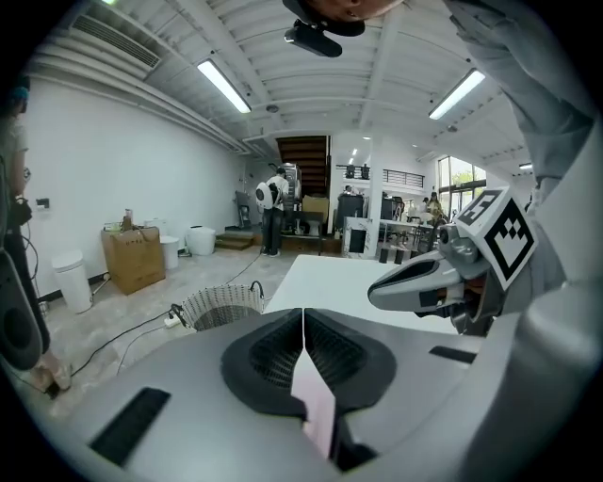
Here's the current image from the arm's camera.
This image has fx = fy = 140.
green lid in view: No.
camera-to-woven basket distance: 0.7 metres.
